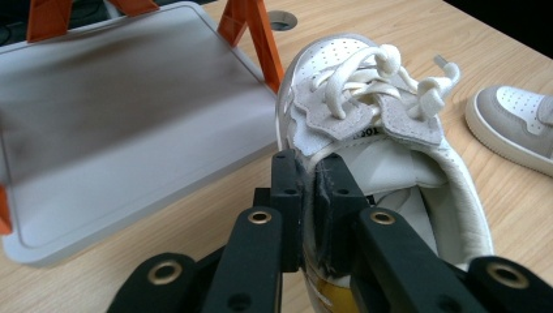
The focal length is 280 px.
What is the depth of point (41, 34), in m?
0.305
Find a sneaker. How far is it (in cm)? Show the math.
Position in the image: (509, 112)
Edges: (509, 86), (509, 159)
Size in the image = 159 − 86 = 73 px
Actual size ≈ 6.8 cm
Depth = focal length × actual size ÷ size in the image = 280 × 6.8 ÷ 73 = 26.1 cm
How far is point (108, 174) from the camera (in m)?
0.223
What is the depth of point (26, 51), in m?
0.299
